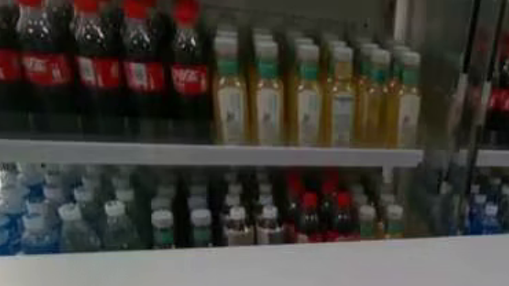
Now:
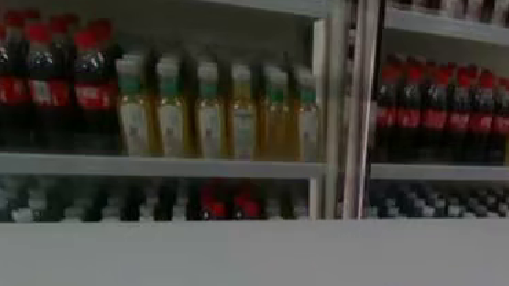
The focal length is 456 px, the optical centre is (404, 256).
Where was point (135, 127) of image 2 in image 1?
[232, 112]
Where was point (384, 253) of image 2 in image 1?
out of view
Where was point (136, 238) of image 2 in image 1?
[331, 268]
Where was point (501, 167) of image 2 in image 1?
out of view
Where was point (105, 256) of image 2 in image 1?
out of view
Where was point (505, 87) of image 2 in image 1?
out of view
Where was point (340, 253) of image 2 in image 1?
out of view
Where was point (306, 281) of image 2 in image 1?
out of view
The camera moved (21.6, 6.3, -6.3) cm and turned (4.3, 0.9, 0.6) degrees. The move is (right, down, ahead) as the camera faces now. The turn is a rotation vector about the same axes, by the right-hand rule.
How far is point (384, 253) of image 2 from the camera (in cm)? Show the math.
Same point in image 1: out of view, so can't triangulate
Depth ≈ 53.9 cm
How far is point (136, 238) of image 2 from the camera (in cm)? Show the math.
Same point in image 1: (331, 268)
Lens distortion: small
Corrected for the turn = (331, 268) rotated by (-4.3, -0.9, -0.6) degrees = (324, 303)
Parallax in x = 324 − 136 = 188 px
Pixels from centre = 324 − 404 = -80 px
Depth = (focal length × move right − pixels from centre × move ahead) / parallax = (456 × 21.6 − (-80) × (-6.3)) / 188 = (9849.6 − 504) / 188 = 9345.6 / 188 = 49.7 cm
